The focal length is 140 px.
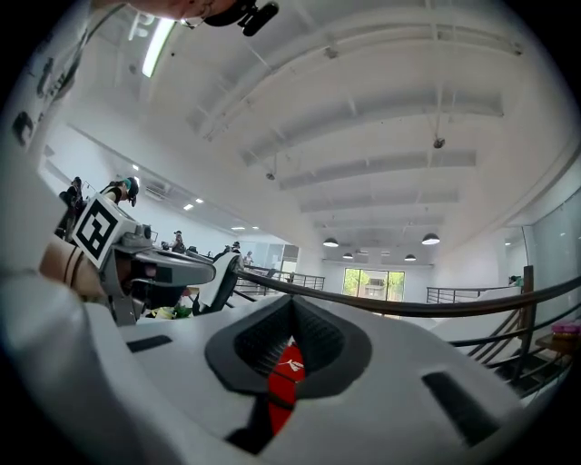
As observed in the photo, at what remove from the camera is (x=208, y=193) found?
284.2cm

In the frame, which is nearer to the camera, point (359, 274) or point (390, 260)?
point (390, 260)

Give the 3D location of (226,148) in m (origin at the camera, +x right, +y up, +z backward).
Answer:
(-1.649, 2.046, -3.009)

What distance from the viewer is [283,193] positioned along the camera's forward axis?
4872 mm

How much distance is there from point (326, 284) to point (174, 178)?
8.558m

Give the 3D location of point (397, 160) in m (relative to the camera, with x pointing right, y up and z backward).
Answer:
(2.529, 1.633, -2.583)

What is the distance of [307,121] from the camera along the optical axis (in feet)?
7.334

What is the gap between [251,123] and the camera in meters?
2.427

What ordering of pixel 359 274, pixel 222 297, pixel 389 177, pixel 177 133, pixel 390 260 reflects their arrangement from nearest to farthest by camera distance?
pixel 222 297, pixel 177 133, pixel 389 177, pixel 390 260, pixel 359 274

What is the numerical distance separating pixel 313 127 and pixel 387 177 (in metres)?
2.389

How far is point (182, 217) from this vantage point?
229.26 inches

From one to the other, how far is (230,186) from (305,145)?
2.119 meters

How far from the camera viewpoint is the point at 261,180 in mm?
4055

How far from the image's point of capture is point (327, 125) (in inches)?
86.93

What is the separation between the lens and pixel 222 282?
98.2 centimetres

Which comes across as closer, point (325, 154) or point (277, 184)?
point (325, 154)

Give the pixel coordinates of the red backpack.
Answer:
[285,369]

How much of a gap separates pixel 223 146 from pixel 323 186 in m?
3.128
